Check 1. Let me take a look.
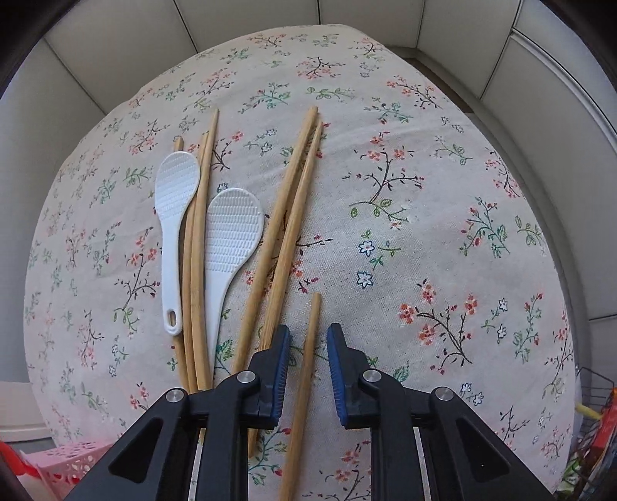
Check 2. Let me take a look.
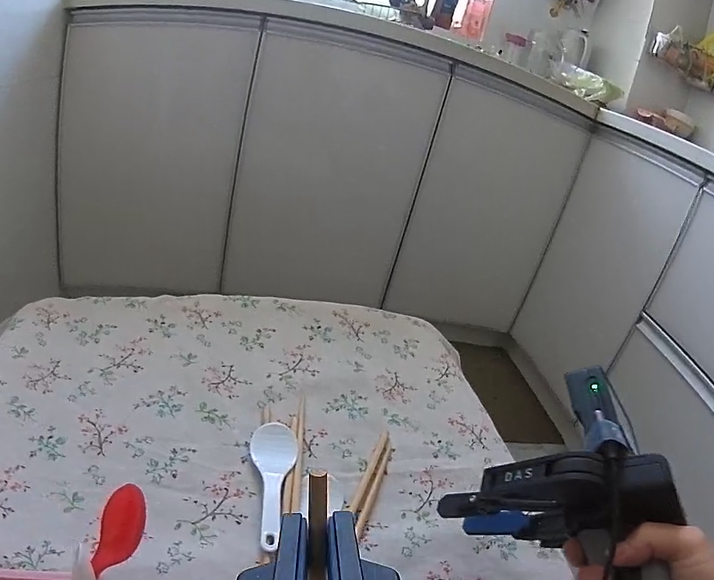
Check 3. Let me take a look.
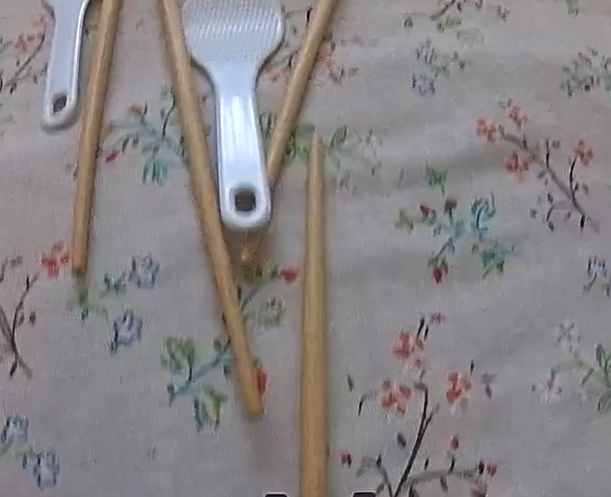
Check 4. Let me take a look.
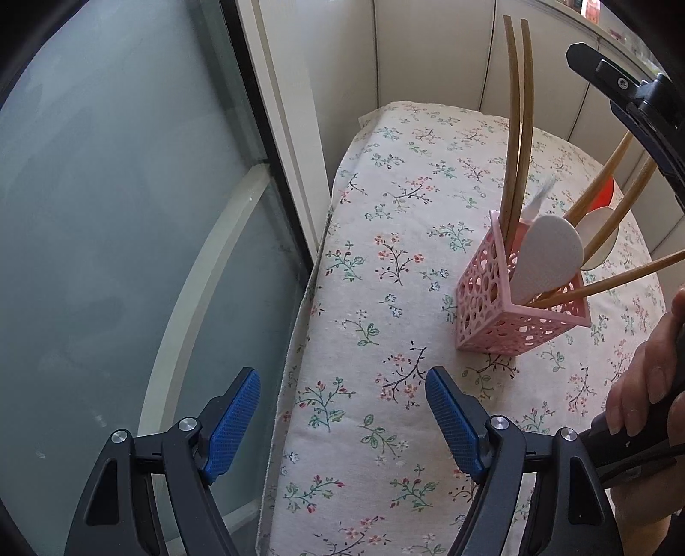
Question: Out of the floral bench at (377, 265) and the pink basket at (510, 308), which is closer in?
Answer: pink basket

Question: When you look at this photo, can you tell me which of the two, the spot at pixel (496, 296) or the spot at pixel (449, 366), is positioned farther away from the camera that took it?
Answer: spot at pixel (449, 366)

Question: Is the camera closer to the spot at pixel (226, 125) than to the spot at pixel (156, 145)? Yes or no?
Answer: No.

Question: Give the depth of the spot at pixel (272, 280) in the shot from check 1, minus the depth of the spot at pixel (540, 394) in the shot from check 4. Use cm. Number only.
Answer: -5.6

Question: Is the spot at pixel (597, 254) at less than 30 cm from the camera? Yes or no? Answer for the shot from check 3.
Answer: Yes.

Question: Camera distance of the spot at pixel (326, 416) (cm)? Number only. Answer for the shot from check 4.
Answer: 20.1

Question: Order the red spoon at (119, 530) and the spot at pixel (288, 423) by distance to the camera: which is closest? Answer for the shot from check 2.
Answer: red spoon at (119, 530)

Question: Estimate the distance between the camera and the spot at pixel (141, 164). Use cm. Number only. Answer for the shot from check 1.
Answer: 17.6

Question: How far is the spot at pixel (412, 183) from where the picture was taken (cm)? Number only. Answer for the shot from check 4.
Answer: 31.3

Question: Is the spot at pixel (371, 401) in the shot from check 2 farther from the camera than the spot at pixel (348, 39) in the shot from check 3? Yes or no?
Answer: Yes.

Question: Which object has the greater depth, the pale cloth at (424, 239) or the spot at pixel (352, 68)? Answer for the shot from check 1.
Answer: spot at pixel (352, 68)

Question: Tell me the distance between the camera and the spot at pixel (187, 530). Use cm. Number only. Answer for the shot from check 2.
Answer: 32.9

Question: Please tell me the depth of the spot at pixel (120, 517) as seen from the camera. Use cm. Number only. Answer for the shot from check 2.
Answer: 18.6

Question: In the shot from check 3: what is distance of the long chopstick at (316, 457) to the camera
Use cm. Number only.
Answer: 13.8

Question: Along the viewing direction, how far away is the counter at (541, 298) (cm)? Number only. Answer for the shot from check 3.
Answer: 17.4

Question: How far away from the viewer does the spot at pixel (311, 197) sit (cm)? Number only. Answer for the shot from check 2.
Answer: 105.3

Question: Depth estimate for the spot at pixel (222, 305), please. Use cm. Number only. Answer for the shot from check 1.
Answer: 13.7

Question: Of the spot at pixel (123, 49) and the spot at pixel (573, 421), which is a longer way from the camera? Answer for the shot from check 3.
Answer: spot at pixel (123, 49)

